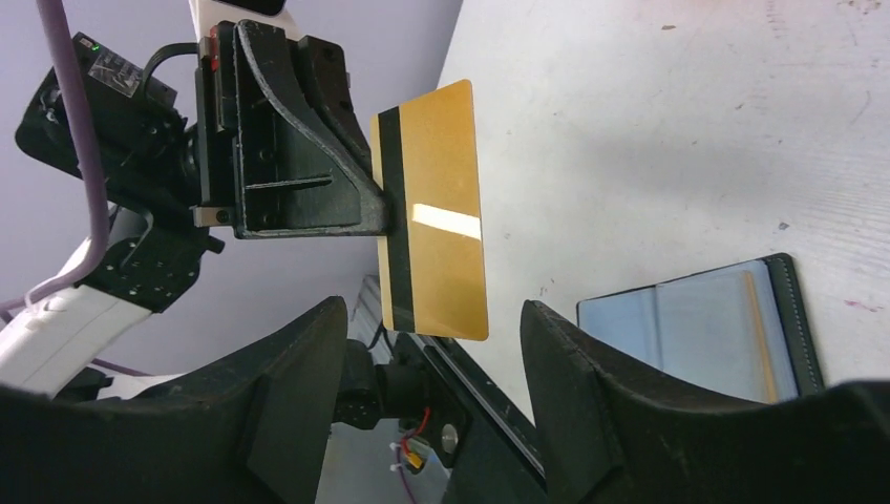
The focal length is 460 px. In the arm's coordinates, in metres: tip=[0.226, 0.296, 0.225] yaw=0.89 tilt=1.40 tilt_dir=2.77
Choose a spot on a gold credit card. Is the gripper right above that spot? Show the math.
Gold credit card: pixel (424, 130)
Going straight down, the gripper lands at: (452, 309)
Error right in the image: about 0.007 m (measured in the arm's xy plane; from this camera angle, the point appears left of the landing spot)
Error up in the image: about 0.061 m
Image right, in the arm's axes = (cos(yaw), sin(yaw)) = (cos(0.89), sin(0.89)) = (0.629, 0.777)
Image up, in the arm's axes = (-sin(yaw), cos(yaw)) = (-0.777, 0.629)
Move = error right * image right + error up * image up = 0.007 * (0.629, 0.777) + 0.061 * (-0.777, 0.629) = (-0.043, 0.044) m
Target = tip + move = (0.226, 0.296) + (-0.043, 0.044) = (0.183, 0.340) m
Distance to move = sqrt((-0.043)^2 + 0.044^2) = 0.062 m
Lined up (within 0.02 m)? 0.062 >= 0.02, so no
